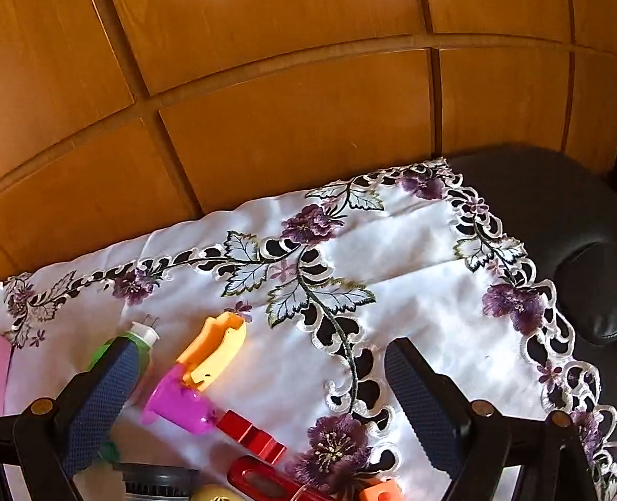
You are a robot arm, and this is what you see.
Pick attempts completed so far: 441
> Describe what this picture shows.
A gripper reaches over a white cloth embroidered with purple flowers, where several colourful plastic items lie in front of a wooden panel, with a black padded surface at the right.
> Looking at this photo, what's the depth of the purple funnel at pixel (182, 404)? Report lengths in cm. Digits only.
18.8
> What's the spatial distance between the purple funnel at pixel (182, 404) and the spot at pixel (214, 350)? Report lengths in cm. Digits only.
5.3
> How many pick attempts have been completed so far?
441 pick attempts.
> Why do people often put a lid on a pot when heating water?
A lid keeps the heat in, so the water boils faster.
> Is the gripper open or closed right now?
The gripper is open.
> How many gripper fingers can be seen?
Two gripper fingers can be seen.
> In the actual world, point (364, 409) is how far from point (157, 463)? Report lengths in cm. Digits only.
15.6
